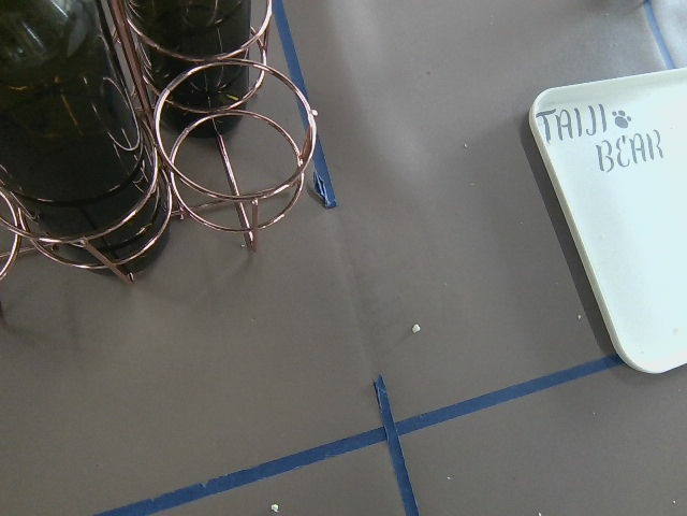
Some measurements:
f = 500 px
Determine whether pixel (526, 37) or pixel (215, 37) is closer to the camera. pixel (215, 37)
Measure the straight-line distance from pixel (104, 61) to pixel (230, 470). [m] 0.26 m
Pixel (104, 61) further away than pixel (230, 470)? no
Pixel (540, 405) and pixel (104, 340): which of them is farther from the lens? pixel (540, 405)
what depth is pixel (370, 414) at
[m] 0.37 m
